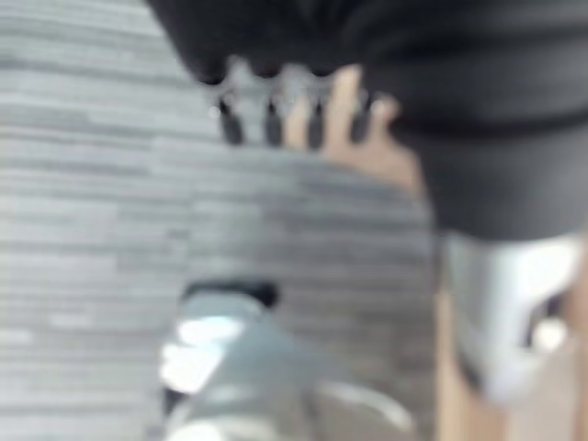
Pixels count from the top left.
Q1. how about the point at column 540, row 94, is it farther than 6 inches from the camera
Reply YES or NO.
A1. NO.

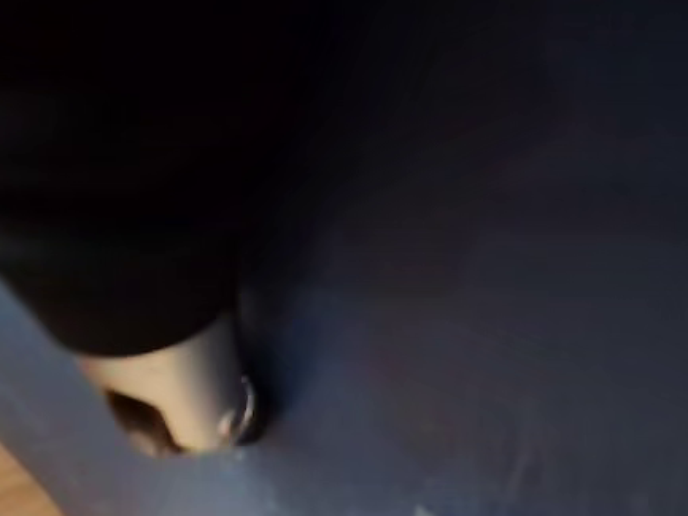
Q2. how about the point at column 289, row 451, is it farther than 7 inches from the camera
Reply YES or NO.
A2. NO.

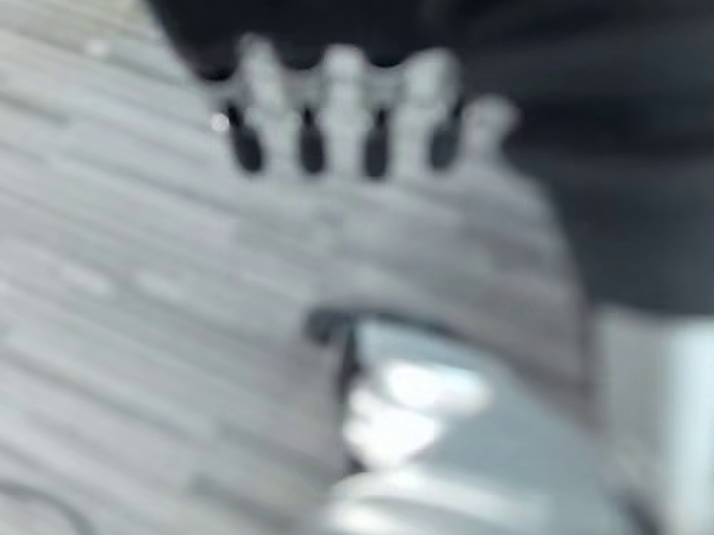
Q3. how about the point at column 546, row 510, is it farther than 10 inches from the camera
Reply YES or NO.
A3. NO.

